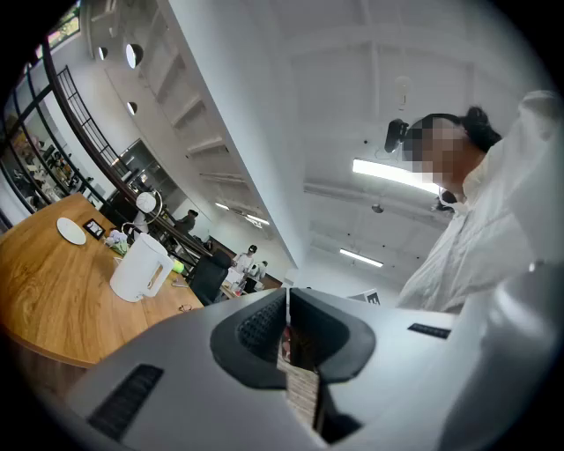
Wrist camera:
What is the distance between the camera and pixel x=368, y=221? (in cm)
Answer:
roughly 294 cm
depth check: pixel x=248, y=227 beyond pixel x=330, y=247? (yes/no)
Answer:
yes
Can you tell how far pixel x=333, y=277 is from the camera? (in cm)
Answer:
roughly 438 cm
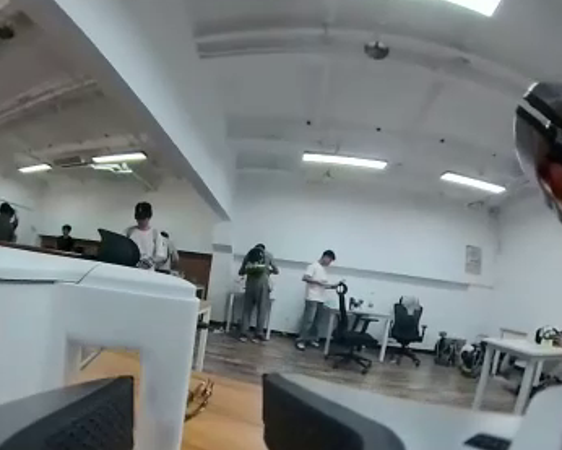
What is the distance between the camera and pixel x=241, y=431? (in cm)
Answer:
roughly 31 cm
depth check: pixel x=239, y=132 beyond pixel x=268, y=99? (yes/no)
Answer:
yes
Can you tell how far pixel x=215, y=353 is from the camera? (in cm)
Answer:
roughly 287 cm
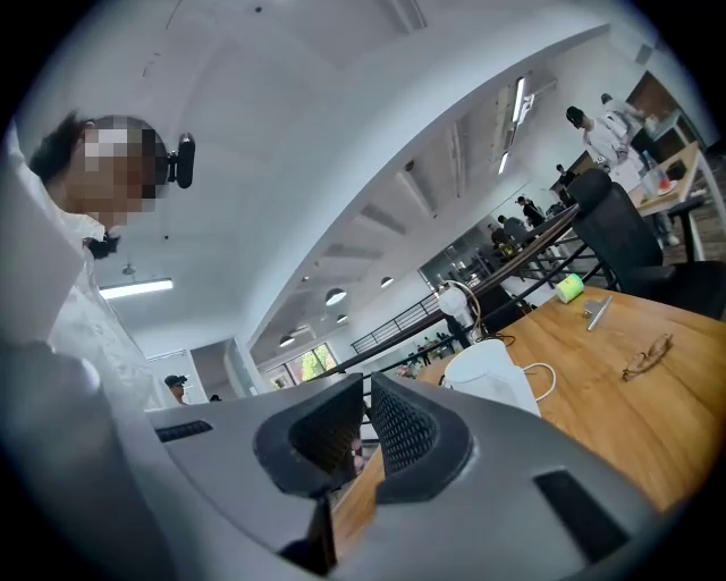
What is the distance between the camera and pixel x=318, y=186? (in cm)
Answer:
roughly 161 cm
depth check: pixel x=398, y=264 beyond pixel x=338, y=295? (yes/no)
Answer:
yes
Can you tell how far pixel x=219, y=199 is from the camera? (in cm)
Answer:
roughly 187 cm
